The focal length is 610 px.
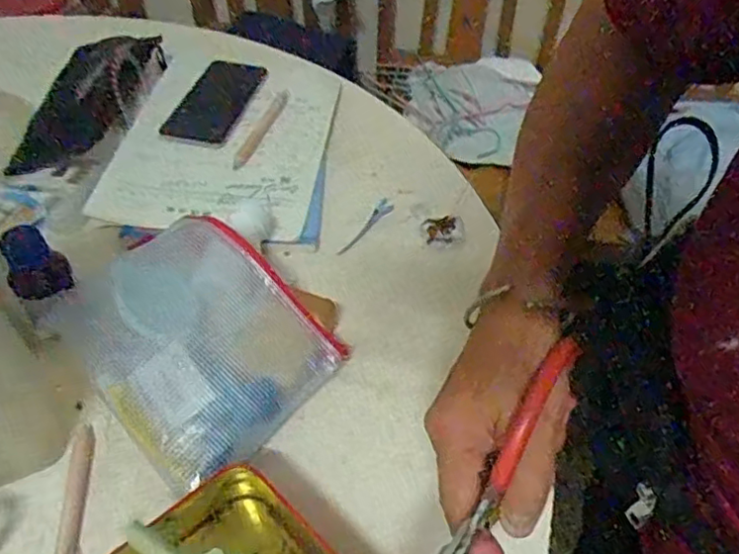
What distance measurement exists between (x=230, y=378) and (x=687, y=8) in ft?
1.211

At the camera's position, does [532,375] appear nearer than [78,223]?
Yes

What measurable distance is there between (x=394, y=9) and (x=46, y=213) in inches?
34.46

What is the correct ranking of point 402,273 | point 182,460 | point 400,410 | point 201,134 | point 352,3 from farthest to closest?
point 352,3 > point 201,134 > point 402,273 > point 400,410 > point 182,460

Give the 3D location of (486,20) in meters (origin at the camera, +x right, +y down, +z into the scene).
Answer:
(0.225, -0.494, 1.180)

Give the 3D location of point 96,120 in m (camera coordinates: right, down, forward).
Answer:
(-0.292, -0.168, 0.655)

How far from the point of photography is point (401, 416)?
1.559 ft

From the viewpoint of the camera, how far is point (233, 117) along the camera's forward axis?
690 millimetres

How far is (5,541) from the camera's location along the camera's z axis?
1.337 feet

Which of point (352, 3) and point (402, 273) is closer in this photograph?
point (402, 273)

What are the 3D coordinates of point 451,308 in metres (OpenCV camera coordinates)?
(0.072, 0.027, 0.535)

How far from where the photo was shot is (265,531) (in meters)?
0.409

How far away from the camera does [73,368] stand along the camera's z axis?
45.8cm

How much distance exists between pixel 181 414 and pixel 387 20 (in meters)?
1.024

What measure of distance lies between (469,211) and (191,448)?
33.7 cm

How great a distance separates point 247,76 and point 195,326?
397 millimetres

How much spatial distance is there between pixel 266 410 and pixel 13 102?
51.1cm

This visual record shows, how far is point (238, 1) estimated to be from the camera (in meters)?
0.999

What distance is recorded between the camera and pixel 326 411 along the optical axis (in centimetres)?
47.4

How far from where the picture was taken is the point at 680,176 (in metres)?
0.380

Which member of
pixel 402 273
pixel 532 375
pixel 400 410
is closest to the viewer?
pixel 532 375

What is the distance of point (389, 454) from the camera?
1.497 feet
